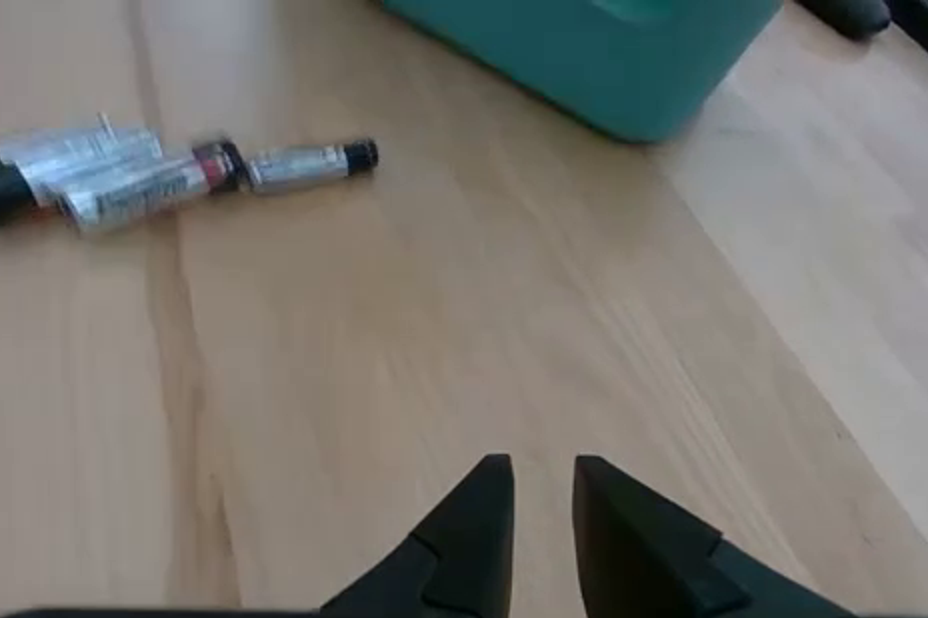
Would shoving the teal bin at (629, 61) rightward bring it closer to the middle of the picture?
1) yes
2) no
2
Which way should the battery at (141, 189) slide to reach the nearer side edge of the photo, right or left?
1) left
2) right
1
